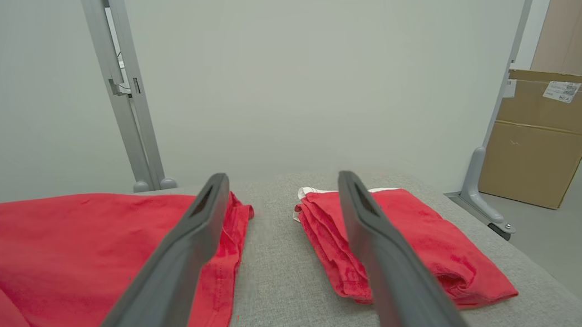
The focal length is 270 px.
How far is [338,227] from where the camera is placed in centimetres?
26.7

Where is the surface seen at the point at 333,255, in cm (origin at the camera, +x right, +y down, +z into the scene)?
(3.9, 8.5, 25.7)

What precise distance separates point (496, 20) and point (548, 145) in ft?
1.63

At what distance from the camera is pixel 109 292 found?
0.763 feet

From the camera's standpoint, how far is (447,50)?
0.73 m

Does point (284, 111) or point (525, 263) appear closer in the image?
point (525, 263)

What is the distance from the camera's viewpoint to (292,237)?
32.1 centimetres

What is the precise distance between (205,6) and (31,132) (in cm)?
50.0

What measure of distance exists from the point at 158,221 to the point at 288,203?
170mm

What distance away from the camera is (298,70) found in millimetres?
665

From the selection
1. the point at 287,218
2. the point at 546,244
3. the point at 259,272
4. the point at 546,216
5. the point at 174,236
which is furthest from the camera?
the point at 546,216

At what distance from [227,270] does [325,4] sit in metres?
0.60

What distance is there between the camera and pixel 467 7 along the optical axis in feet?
2.27

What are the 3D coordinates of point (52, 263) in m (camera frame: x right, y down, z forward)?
(-0.234, 0.099, 0.247)

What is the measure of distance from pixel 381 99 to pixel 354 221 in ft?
2.38

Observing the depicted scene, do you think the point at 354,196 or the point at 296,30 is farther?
the point at 296,30

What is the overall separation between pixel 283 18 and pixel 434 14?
0.38m

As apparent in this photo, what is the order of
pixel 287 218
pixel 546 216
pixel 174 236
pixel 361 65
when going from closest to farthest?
1. pixel 174 236
2. pixel 287 218
3. pixel 361 65
4. pixel 546 216

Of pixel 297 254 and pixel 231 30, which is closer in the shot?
pixel 297 254

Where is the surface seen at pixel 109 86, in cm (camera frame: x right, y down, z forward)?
(-41.1, -17.4, 58.2)

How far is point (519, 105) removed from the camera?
3.059 feet

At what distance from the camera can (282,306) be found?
242 millimetres

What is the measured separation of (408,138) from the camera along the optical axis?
829 mm
